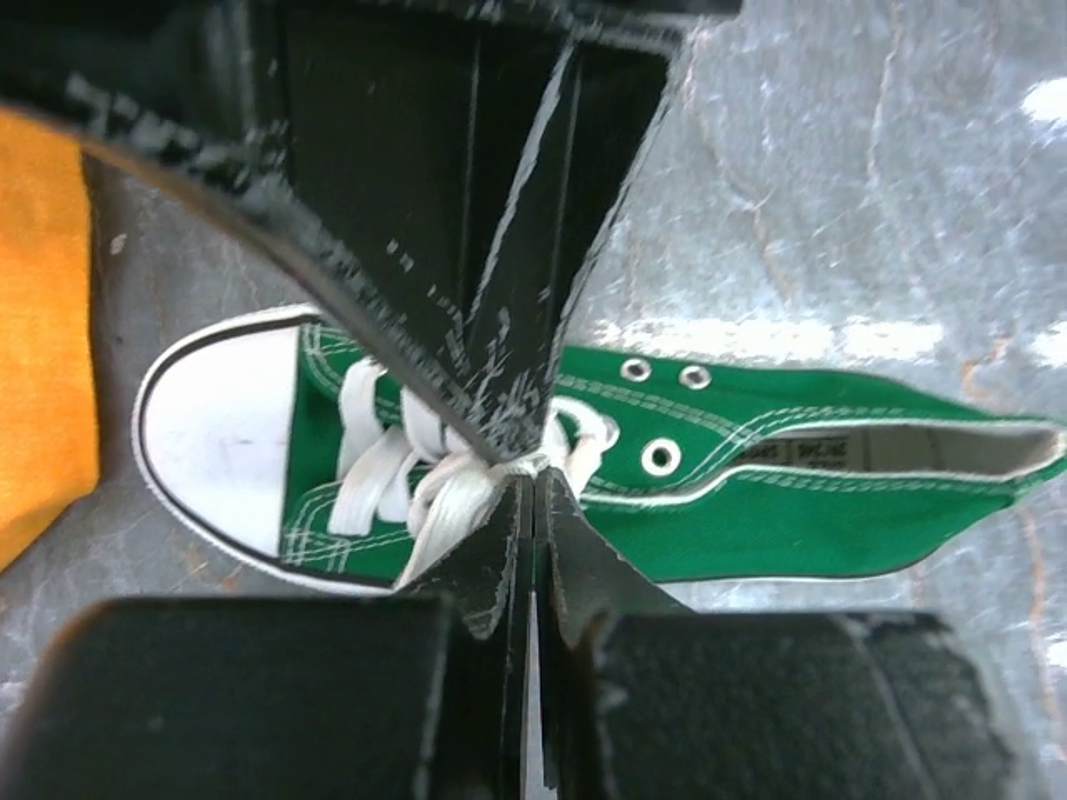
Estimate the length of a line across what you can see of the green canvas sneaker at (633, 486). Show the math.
True size ≈ 24.2 cm
Edges: (134, 426), (966, 527)
Size in pixels = √((966 - 134)² + (527 - 426)²) = 838 px
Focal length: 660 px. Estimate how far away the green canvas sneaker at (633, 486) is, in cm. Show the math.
Depth = focal length × true size / size in pixels = 660 × 24.2 / 838 = 19.1 cm
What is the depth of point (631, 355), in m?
0.199
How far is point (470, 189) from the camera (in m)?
0.096
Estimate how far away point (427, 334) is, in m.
0.099
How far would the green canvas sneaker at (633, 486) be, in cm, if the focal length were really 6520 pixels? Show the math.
Depth = focal length × true size / size in pixels = 6520 × 24.2 / 838 = 188.3 cm
